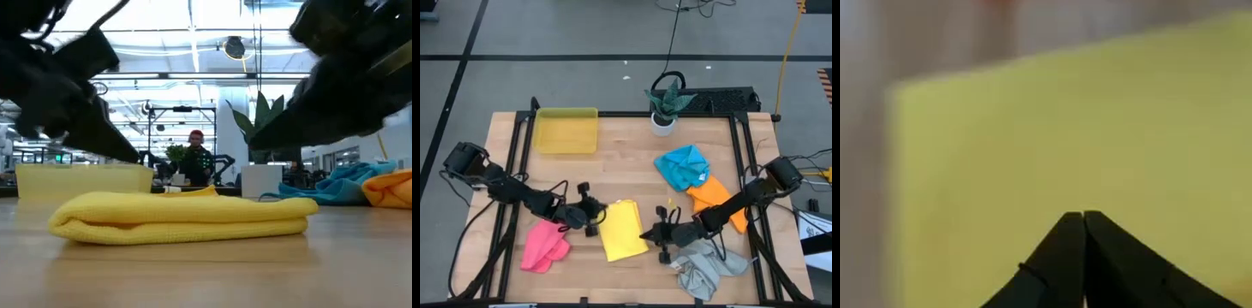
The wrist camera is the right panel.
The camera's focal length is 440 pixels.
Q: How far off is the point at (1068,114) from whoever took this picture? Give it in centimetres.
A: 21.3 cm
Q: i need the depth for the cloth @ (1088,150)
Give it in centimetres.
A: 19.8 cm
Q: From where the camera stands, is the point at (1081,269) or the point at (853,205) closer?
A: the point at (1081,269)
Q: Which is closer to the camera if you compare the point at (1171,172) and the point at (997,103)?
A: the point at (1171,172)
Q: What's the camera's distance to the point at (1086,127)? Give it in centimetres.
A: 20.7 cm
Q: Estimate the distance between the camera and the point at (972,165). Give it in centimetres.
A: 19.5 cm
